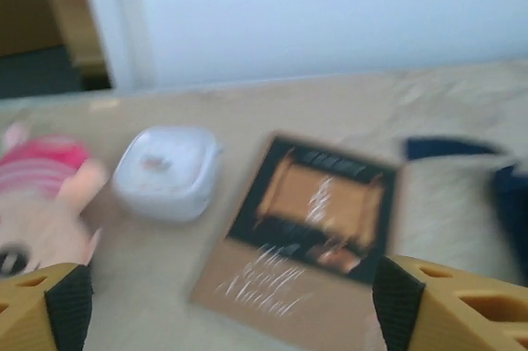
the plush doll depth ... 25.9cm
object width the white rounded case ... 9.4cm
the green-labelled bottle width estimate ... no green-labelled bottle in view
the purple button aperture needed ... not in the image
